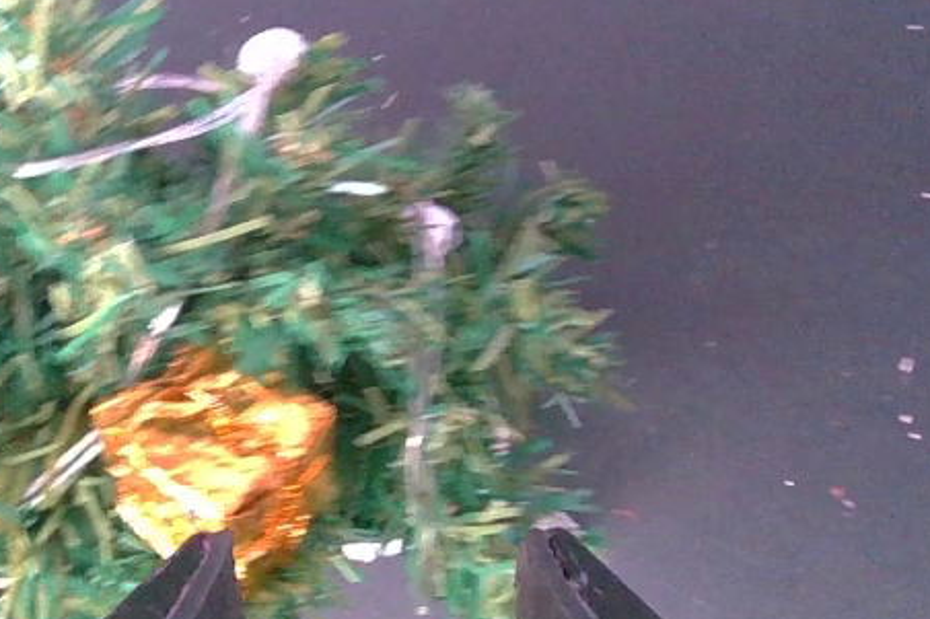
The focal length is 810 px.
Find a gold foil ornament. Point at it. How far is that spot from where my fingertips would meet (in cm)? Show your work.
Where the fingertips would meet: at (379, 570), depth ≈ 9.6 cm
Gold foil ornament: at (210, 451), depth ≈ 14.0 cm
Forward = object depth − fingertip depth = 14.0 − 9.6 = 4.4 cm
Right of the fingertips ≈ -2.8 cm
Down from the fingertips ≈ -0.5 cm
Distance = √(forward² + right² + down²) = √(4.4² + (-2.8)² + (-0.5)²) = 5.2 cm
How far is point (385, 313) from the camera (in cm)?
14.8
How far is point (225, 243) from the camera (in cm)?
14.0
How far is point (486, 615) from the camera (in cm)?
17.1
